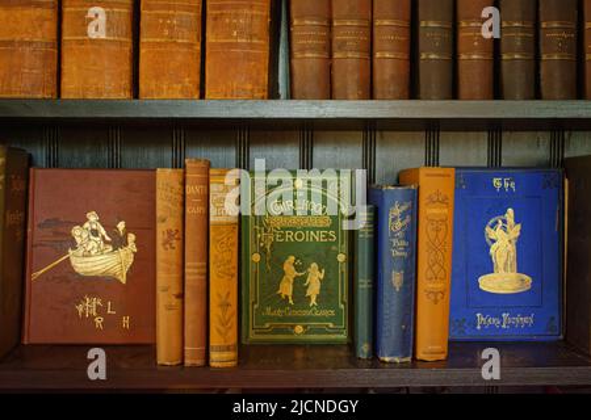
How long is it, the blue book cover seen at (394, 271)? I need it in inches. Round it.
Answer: approximately 7 in
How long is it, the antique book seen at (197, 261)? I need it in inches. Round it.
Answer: approximately 8 in
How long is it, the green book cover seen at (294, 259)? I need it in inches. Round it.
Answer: approximately 7 in
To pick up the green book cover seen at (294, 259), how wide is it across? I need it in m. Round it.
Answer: approximately 0.12 m
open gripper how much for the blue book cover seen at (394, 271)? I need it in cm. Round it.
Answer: approximately 4 cm
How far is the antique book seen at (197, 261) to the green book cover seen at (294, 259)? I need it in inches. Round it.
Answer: approximately 5 in
